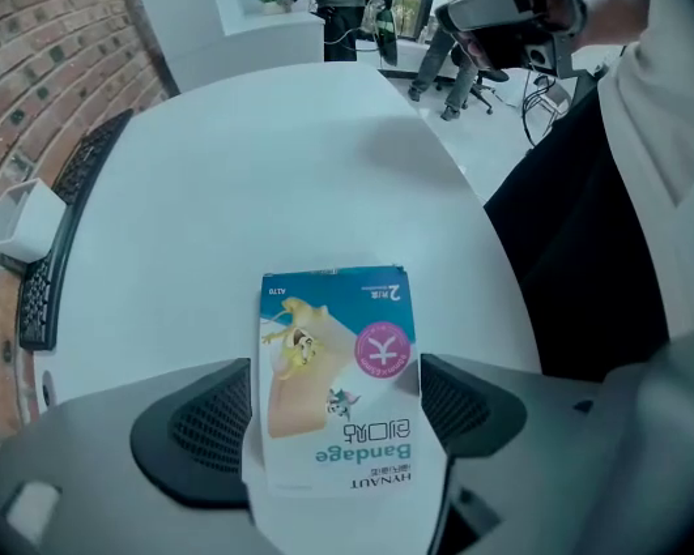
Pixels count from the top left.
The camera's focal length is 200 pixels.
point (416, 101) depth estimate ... 143.2 centimeters
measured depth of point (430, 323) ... 13.4 centimeters
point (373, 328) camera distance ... 11.0 centimeters
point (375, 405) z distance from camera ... 9.9 centimeters
